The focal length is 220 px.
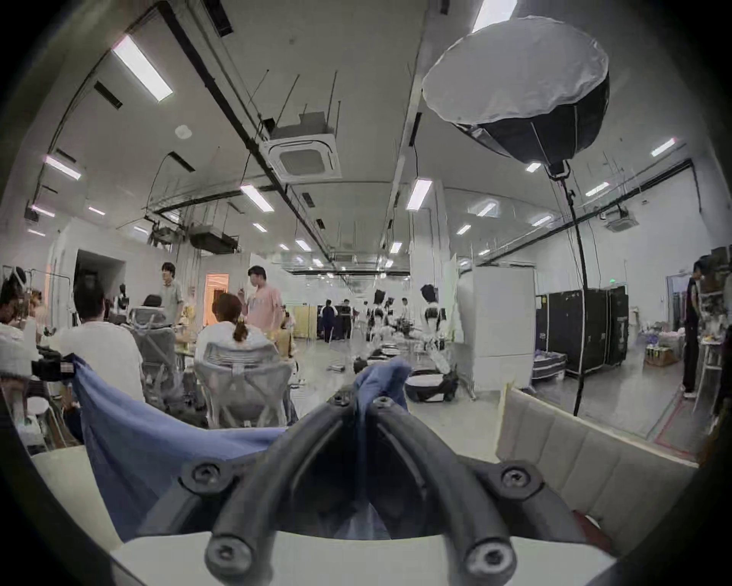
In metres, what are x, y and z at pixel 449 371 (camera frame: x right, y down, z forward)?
(1.115, 1.039, 2.642)

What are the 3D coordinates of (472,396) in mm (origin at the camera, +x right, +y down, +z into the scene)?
(1429, 1393, 2488)

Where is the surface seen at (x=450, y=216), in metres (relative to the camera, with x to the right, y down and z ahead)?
(2.808, -2.561, 6.557)

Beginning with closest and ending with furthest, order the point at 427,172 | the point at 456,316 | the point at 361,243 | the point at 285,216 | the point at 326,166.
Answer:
1. the point at 326,166
2. the point at 456,316
3. the point at 427,172
4. the point at 285,216
5. the point at 361,243

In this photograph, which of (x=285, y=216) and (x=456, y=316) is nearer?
(x=456, y=316)

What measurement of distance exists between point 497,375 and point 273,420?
2.778 m

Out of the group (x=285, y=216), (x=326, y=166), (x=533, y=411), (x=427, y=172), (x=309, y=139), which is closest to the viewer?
(x=533, y=411)

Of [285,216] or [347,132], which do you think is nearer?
[347,132]

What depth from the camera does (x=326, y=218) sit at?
7.837m

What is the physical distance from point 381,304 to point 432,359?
133.2 centimetres

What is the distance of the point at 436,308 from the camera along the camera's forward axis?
2.636m

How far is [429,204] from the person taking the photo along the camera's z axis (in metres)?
5.811

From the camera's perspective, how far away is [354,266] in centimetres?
782.0

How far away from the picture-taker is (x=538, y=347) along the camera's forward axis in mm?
3364

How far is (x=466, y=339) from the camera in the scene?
9.662 feet

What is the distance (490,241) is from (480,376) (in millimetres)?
6339

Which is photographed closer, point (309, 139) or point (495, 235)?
point (309, 139)

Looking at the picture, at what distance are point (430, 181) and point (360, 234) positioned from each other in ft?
16.141

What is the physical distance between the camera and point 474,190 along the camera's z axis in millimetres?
5796

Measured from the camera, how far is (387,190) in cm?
608.8

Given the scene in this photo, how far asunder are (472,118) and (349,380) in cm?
362.8

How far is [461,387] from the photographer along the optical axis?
2.900m

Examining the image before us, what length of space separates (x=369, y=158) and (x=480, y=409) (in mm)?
5598
